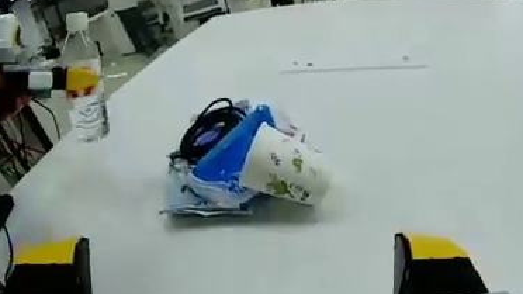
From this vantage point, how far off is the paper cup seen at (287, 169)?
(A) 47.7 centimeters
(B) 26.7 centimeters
B

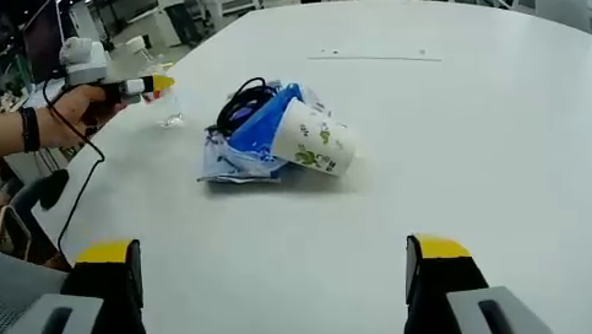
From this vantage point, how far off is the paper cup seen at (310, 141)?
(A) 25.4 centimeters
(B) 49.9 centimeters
A

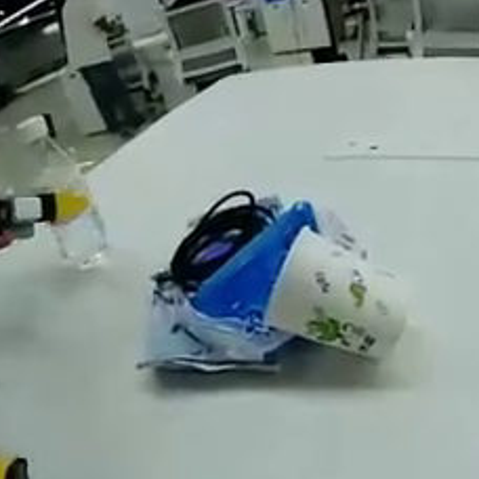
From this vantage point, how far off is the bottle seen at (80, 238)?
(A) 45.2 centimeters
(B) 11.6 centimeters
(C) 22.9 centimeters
A

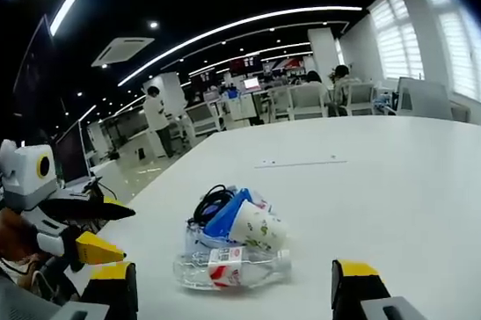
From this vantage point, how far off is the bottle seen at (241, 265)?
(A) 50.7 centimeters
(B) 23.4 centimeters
B

